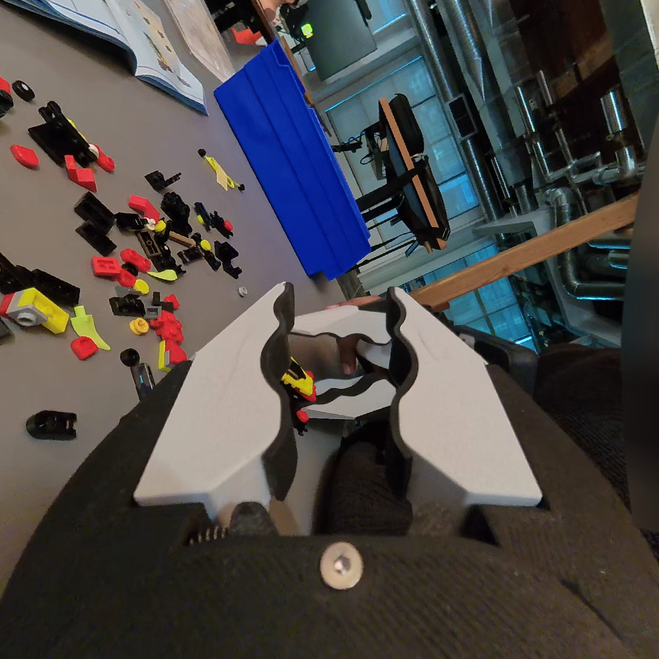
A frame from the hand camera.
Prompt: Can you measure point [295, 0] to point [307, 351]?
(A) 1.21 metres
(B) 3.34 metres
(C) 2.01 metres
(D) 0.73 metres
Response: B

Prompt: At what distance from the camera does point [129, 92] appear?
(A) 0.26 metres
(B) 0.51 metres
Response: A

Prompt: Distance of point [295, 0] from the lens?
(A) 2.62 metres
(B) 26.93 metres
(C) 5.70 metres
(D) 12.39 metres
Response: A

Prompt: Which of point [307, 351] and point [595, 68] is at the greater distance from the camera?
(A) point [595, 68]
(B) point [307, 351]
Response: A

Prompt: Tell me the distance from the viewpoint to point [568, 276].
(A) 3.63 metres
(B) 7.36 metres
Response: A

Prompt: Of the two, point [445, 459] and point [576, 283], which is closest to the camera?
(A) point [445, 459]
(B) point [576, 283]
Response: A

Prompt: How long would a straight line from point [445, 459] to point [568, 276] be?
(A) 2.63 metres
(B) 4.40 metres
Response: B

